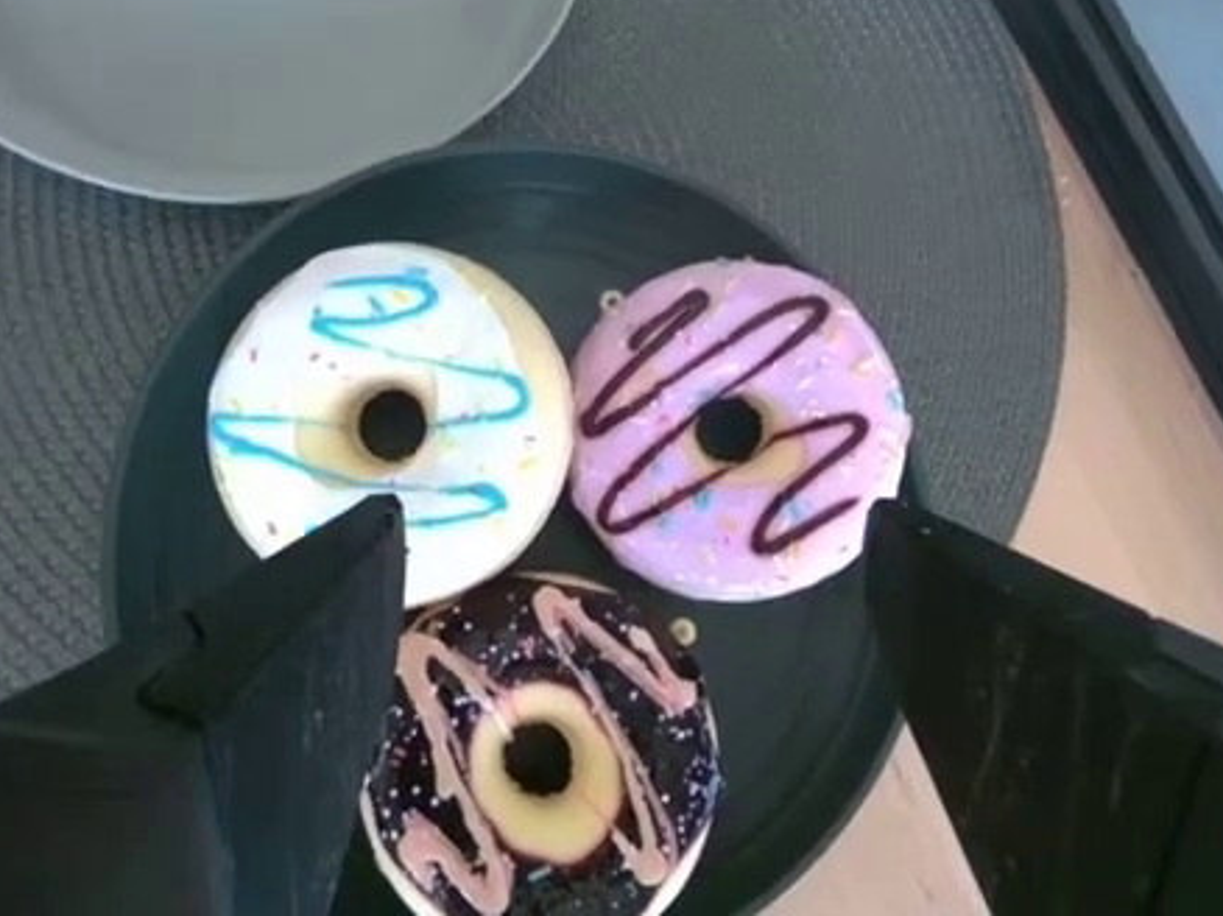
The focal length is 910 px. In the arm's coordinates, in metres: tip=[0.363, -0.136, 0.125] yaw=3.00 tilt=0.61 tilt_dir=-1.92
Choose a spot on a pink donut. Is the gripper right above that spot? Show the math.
Pink donut: pixel (732, 353)
Spot straight below the gripper: (533, 600)
Gap right in the picture ≈ 0.045 m
Gap up in the picture ≈ 0.057 m
Picture right, in the arm's axes = (cos(yaw), sin(yaw)) = (cos(3.00), sin(3.00)) = (-0.990, 0.141)
Picture up, in the arm's axes = (-sin(yaw), cos(yaw)) = (-0.141, -0.990)
Move = gap right * picture right + gap up * picture up = 0.045 * (-0.990, 0.141) + 0.057 * (-0.141, -0.990) = (-0.053, -0.050) m
New position = tip + move = (0.363, -0.136) + (-0.053, -0.050) = (0.310, -0.186) m
Length of the move = sqrt((-0.053)^2 + (-0.050)^2) = 0.073 m
Lined up (within 0.02 m)? 0.073 >= 0.02, so no
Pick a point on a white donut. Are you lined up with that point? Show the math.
White donut: pixel (397, 325)
Spot straight below the gripper: (533, 600)
Gap right in the picture ≈ -0.033 m
Gap up in the picture ≈ 0.060 m
Picture right, in the arm's axes = (cos(yaw), sin(yaw)) = (cos(3.00), sin(3.00)) = (-0.990, 0.141)
Picture up, in the arm's axes = (-sin(yaw), cos(yaw)) = (-0.141, -0.990)
Move = gap right * picture right + gap up * picture up = -0.033 * (-0.990, 0.141) + 0.060 * (-0.141, -0.990) = (0.024, -0.064) m
New position = tip + move = (0.363, -0.136) + (0.024, -0.064) = (0.387, -0.200) m
Length of the move = sqrt(0.024^2 + (-0.064)^2) = 0.068 m
Lined up (within 0.02 m)? 0.068 >= 0.02, so no
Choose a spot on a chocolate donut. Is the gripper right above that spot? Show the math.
Chocolate donut: pixel (540, 788)
Spot straight below the gripper: (533, 600)
Gap right in the picture ≈ 0.002 m
Gap up in the picture ≈ -0.040 m
Picture right, in the arm's axes = (cos(yaw), sin(yaw)) = (cos(3.00), sin(3.00)) = (-0.990, 0.141)
Picture up, in the arm's axes = (-sin(yaw), cos(yaw)) = (-0.141, -0.990)
Move = gap right * picture right + gap up * picture up = 0.002 * (-0.990, 0.141) + (-0.040) * (-0.141, -0.990) = (0.004, 0.040) m
New position = tip + move = (0.363, -0.136) + (0.004, 0.040) = (0.367, -0.096) m
Length of the move = sqrt(0.004^2 + 0.040^2) = 0.040 m
Lined up (within 0.02 m)? 0.040 >= 0.02, so no
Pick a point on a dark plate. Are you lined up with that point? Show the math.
Dark plate: pixel (579, 222)
Spot straight below the gripper: (533, 600)
Gap right in the picture ≈ 0.014 m
Gap up in the picture ≈ 0.101 m
Picture right, in the arm's axes = (cos(yaw), sin(yaw)) = (cos(3.00), sin(3.00)) = (-0.990, 0.141)
Picture up, in the arm's axes = (-sin(yaw), cos(yaw)) = (-0.141, -0.990)
Move = gap right * picture right + gap up * picture up = 0.014 * (-0.990, 0.141) + 0.101 * (-0.141, -0.990) = (-0.028, -0.098) m
New position = tip + move = (0.363, -0.136) + (-0.028, -0.098) = (0.335, -0.234) m
Length of the move = sqrt((-0.028)^2 + (-0.098)^2) = 0.102 m
Lined up (within 0.02 m)? 0.102 >= 0.02, so no
